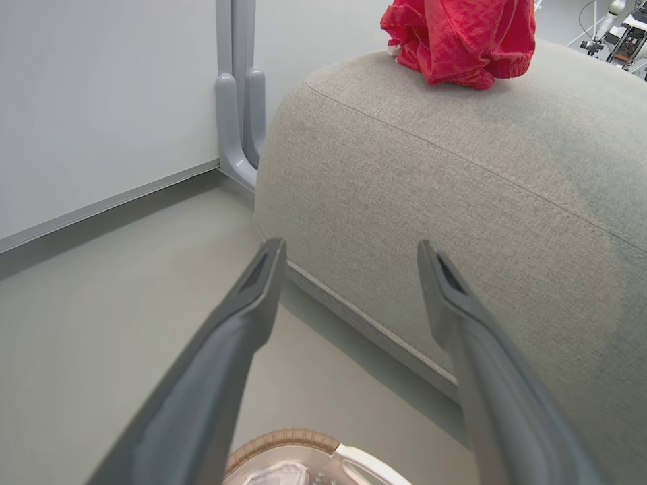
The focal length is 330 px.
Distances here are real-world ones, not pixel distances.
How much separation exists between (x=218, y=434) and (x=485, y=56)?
36.9cm

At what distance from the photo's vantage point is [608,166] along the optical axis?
27.1 cm

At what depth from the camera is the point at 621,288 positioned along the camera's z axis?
0.768ft

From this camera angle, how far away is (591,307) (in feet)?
0.804

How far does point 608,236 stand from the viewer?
9.49 inches

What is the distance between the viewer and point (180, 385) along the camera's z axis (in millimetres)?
65

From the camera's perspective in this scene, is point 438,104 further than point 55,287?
No

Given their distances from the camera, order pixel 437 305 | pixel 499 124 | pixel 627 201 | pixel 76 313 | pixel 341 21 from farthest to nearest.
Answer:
pixel 341 21 → pixel 76 313 → pixel 499 124 → pixel 627 201 → pixel 437 305

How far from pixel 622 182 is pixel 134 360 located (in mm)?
587

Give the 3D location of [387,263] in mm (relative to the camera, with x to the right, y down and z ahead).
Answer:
(70, 23, 347)

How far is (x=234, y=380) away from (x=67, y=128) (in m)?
0.542

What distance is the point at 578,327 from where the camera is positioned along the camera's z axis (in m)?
0.253

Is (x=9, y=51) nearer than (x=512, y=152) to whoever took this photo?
No

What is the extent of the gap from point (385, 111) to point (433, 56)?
6.8 centimetres

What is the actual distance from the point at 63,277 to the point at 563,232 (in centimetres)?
66.6

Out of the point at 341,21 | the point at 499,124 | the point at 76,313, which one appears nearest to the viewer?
the point at 499,124

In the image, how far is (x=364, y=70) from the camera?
372 millimetres

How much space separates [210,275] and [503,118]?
0.489 metres

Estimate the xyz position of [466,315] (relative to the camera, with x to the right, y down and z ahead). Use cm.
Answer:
(3.7, 1.9, 8.2)

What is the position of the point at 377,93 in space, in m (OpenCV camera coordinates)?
(0.057, -0.155, 0.340)

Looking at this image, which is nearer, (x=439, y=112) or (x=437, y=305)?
(x=437, y=305)

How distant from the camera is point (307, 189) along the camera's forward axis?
376 mm

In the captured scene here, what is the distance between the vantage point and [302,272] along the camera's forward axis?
44.4 centimetres
